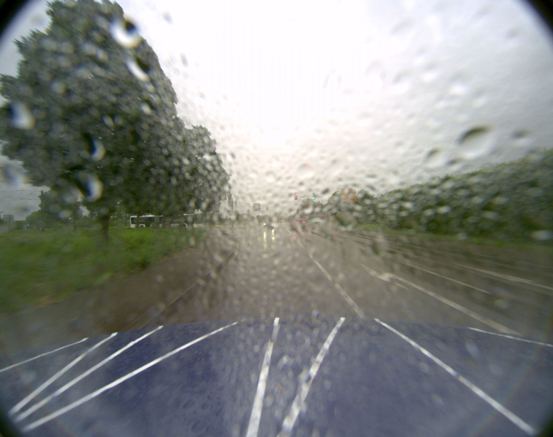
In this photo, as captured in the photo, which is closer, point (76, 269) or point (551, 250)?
point (76, 269)

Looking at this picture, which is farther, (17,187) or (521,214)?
(521,214)

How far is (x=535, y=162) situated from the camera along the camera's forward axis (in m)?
8.05

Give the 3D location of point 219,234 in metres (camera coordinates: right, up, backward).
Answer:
(-5.80, -1.37, -19.25)

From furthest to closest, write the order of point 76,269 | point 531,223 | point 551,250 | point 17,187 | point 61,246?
1. point 61,246
2. point 531,223
3. point 551,250
4. point 17,187
5. point 76,269

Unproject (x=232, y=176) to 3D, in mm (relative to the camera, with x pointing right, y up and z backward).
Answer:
(-4386, 4236, -18862)

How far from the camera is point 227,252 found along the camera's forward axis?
351 inches

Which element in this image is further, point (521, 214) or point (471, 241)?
point (471, 241)

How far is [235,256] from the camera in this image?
8.78 metres

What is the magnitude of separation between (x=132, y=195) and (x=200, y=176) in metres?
10.6

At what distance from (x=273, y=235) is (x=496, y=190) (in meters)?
14.5

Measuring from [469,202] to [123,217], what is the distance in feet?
319

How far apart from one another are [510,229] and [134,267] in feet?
49.6

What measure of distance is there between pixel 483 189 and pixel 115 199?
1598 cm

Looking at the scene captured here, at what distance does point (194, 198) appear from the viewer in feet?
51.9

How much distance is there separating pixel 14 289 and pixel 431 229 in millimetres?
18961

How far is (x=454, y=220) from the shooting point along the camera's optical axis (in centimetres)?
1182

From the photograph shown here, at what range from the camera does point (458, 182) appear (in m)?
11.5

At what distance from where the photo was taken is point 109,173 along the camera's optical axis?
17.8ft

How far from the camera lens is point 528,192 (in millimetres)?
8130

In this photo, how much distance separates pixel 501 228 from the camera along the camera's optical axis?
934cm

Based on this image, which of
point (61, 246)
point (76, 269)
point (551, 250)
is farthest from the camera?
point (61, 246)

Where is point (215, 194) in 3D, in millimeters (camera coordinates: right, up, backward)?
(-5337, 2232, -16794)
